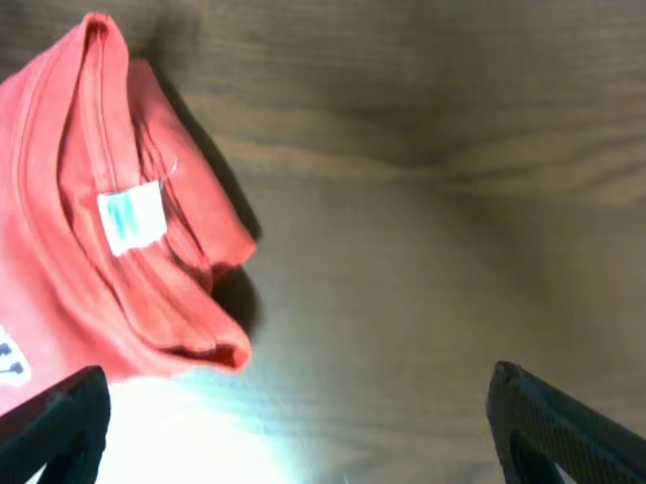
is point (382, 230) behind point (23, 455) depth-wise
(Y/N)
Y

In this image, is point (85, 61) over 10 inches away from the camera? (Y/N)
N

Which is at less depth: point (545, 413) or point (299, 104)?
point (545, 413)

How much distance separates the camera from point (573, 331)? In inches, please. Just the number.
12.1

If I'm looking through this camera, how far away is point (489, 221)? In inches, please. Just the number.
11.9

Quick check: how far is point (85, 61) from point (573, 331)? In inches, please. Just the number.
13.4

